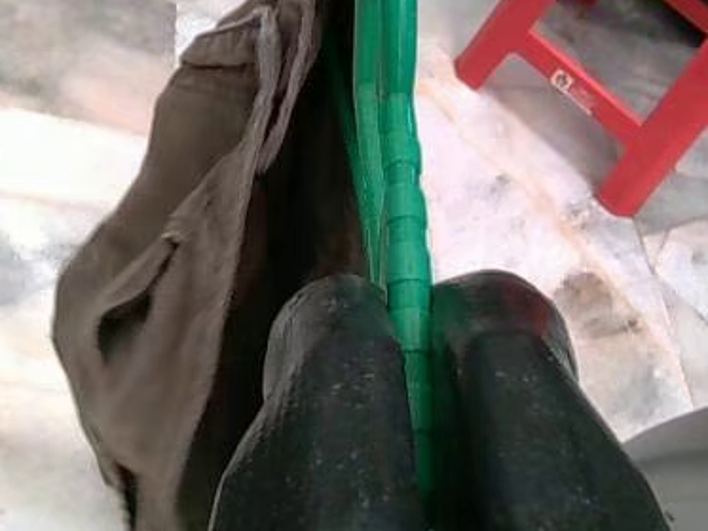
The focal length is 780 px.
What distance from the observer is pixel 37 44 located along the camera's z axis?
941 millimetres

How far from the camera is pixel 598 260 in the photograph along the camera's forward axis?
3.431 ft

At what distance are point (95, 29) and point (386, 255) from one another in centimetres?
99.4

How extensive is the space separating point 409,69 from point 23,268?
2.609ft

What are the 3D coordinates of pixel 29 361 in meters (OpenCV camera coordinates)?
(-0.327, 0.097, 0.766)

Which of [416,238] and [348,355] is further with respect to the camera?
[416,238]

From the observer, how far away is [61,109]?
0.911 meters

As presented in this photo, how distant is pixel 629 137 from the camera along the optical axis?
103.7 cm

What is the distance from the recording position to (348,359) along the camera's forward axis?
71 millimetres

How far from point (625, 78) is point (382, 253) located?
1.283 meters

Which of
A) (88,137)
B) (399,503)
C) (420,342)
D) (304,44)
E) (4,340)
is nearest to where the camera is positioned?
(399,503)

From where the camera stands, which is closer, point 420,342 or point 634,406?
point 420,342

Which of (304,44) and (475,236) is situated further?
(475,236)

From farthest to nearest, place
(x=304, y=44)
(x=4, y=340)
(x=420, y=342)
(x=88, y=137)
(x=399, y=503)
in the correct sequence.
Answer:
1. (x=88, y=137)
2. (x=4, y=340)
3. (x=304, y=44)
4. (x=420, y=342)
5. (x=399, y=503)

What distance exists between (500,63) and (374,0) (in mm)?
1156

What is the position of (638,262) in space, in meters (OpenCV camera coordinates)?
(0.396, -0.004, 1.061)

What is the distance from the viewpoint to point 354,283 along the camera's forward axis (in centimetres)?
8.5

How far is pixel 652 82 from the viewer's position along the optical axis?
4.162 ft

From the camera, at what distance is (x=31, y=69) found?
922 mm

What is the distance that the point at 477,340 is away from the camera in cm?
7.2

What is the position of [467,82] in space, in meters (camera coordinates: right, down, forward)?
(0.172, -0.278, 1.154)
